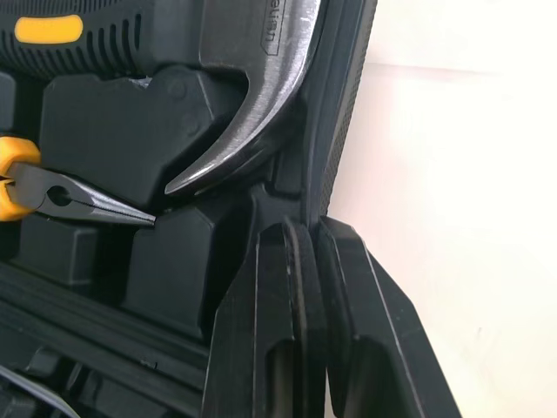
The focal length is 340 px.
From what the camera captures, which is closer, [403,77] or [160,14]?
[160,14]

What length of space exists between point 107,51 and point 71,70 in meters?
0.02

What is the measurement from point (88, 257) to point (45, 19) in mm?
92

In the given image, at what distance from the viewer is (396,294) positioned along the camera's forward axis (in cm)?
6.5

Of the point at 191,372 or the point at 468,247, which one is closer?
the point at 191,372

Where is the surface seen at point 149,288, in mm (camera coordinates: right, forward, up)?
(-40, 105, -24)

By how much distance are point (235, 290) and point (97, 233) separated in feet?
0.25

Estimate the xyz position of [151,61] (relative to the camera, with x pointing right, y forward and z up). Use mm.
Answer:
(-42, 111, 49)

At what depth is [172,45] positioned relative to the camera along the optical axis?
10.7 centimetres

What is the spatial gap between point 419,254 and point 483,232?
2.7 cm

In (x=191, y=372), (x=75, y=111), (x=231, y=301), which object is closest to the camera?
(x=231, y=301)

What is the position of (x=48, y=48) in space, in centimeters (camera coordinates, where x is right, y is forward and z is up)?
(-8.8, 12.9, 6.2)

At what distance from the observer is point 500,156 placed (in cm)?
15.2

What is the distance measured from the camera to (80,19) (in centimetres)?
12.3

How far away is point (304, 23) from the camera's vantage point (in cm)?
9.1

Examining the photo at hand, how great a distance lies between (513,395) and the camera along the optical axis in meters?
0.11

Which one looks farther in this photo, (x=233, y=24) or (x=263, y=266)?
(x=233, y=24)

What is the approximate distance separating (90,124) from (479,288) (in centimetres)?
15.3

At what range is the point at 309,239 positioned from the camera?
0.270 feet

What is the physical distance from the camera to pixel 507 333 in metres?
0.12

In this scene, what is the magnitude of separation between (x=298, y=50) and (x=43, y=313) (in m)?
0.12

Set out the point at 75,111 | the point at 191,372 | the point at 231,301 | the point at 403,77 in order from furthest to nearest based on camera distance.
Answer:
the point at 403,77
the point at 75,111
the point at 191,372
the point at 231,301

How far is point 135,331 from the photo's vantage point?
10.3 centimetres
